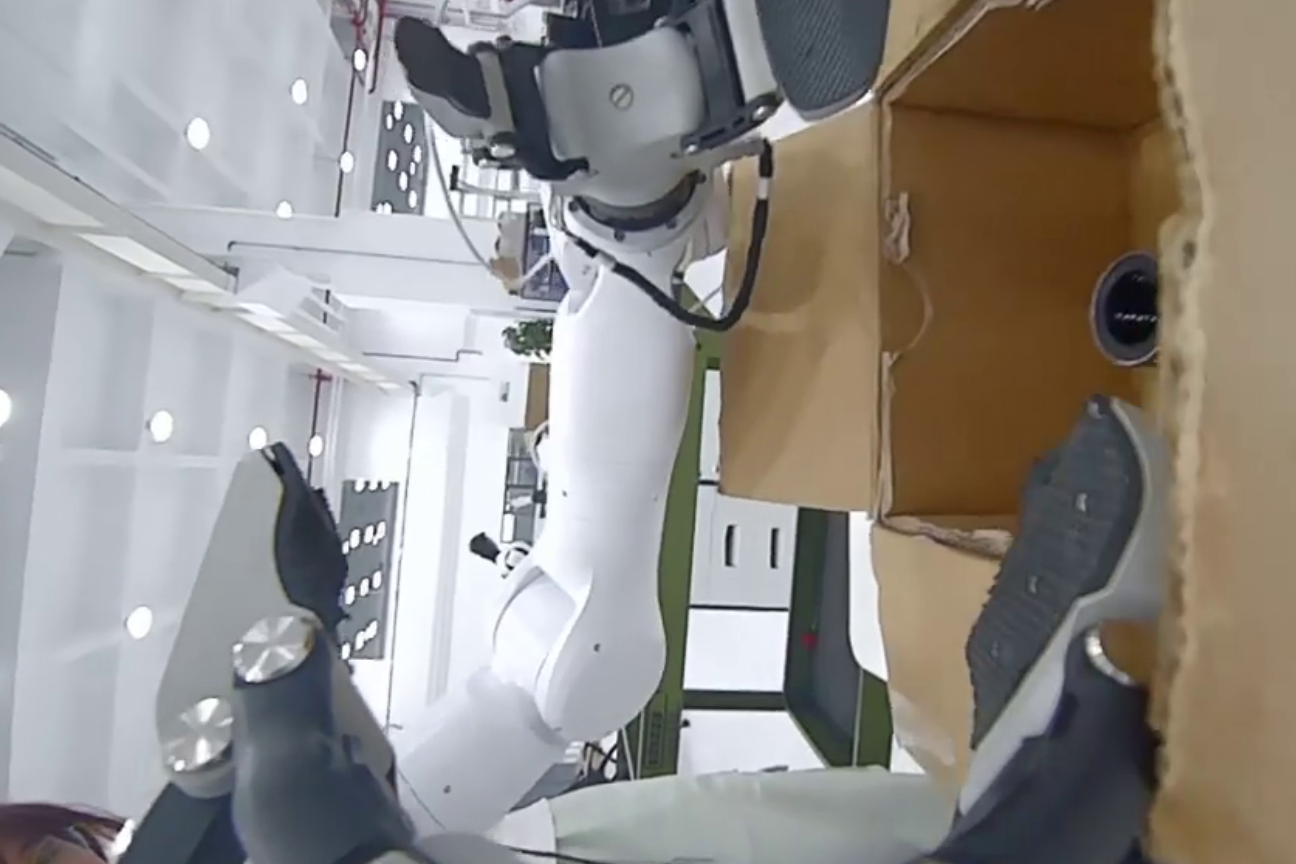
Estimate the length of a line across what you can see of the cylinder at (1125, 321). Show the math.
Real size ≈ 5.2 cm
Edge pixels: (1125, 254), (1125, 367)
Apparent size = 367 − 254 = 113 px
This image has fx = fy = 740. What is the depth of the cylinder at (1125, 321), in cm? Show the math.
Depth = focal length × real size ÷ apparent size = 740 × 5.2 ÷ 113 = 34.1 cm
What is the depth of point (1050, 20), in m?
0.311
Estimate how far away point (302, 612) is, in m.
0.084
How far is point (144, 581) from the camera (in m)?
5.427
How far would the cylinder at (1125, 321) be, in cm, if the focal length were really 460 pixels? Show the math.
Depth = focal length × real size ÷ apparent size = 460 × 5.2 ÷ 113 = 21.2 cm
